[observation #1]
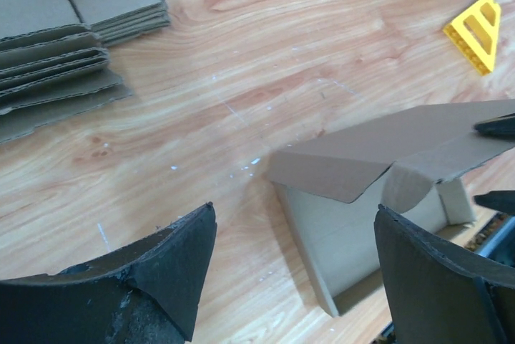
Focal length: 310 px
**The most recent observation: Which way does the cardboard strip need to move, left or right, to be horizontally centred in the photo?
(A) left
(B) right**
B

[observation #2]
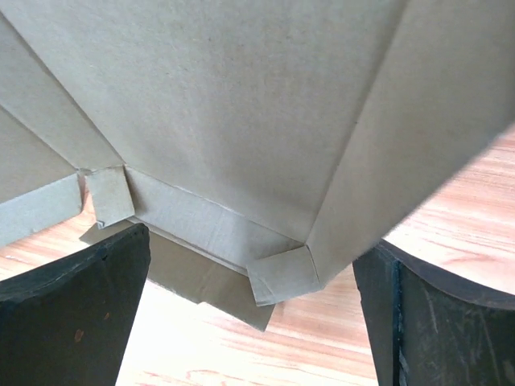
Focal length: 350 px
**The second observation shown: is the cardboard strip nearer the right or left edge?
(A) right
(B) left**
B

